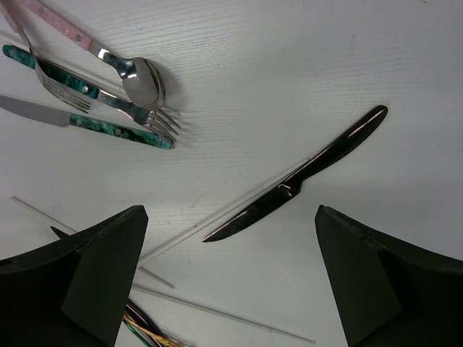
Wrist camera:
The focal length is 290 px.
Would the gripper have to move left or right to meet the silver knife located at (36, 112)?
Left.
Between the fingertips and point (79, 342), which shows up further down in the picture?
Point (79, 342).
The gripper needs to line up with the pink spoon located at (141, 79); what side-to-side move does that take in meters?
Left: 0.079 m.
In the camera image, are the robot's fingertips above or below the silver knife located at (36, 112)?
Below.
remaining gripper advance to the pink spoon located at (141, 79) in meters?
0.145 m.
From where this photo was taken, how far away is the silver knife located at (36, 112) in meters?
0.310 m.
